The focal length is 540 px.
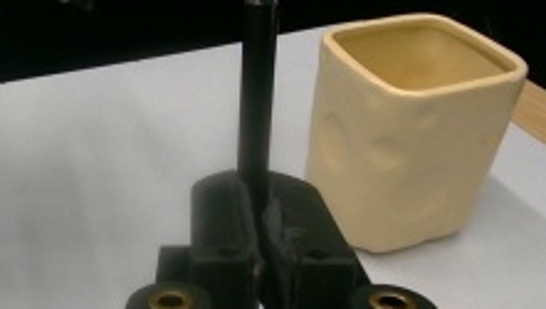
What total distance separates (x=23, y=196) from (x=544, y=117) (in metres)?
0.427

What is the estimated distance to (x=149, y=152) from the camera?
394 millimetres

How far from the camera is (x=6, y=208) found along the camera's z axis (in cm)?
33.5

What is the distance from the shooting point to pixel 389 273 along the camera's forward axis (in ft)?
1.026

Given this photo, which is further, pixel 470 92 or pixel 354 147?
pixel 354 147

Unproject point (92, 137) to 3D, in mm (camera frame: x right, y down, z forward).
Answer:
(-140, -14, 406)

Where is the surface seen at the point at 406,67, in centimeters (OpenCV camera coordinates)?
(7.9, -5.1, 34.4)

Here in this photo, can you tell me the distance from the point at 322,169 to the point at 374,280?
7.0cm

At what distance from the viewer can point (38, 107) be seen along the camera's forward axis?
1.436ft

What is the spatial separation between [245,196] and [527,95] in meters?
0.500

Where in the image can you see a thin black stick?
(258, 48)

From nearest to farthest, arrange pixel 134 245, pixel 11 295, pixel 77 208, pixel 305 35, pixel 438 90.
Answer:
pixel 438 90 → pixel 11 295 → pixel 134 245 → pixel 77 208 → pixel 305 35

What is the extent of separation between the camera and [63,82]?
47.3 cm

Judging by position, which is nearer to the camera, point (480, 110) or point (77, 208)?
point (480, 110)

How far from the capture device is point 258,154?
0.278 feet

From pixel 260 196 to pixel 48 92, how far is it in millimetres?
426

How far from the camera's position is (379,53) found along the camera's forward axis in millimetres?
329

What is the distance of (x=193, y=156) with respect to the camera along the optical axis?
39.1cm
